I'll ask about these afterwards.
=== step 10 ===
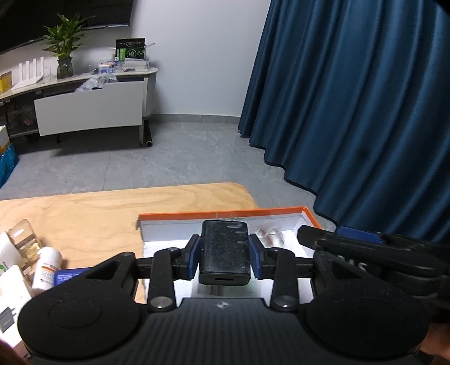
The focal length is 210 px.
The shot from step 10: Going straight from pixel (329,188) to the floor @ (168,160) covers 32.9in.
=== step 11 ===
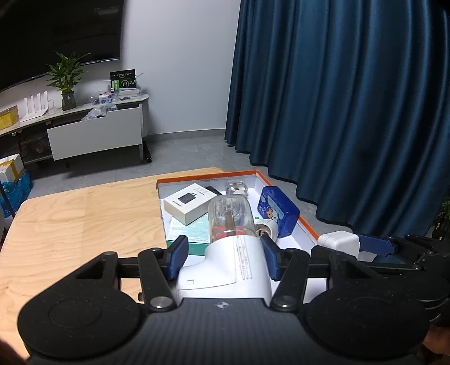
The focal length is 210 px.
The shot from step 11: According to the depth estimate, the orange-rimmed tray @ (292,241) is 13.4in from the camera.
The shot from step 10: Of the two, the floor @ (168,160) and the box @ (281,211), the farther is the floor.
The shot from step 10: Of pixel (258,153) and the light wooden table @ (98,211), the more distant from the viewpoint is pixel (258,153).
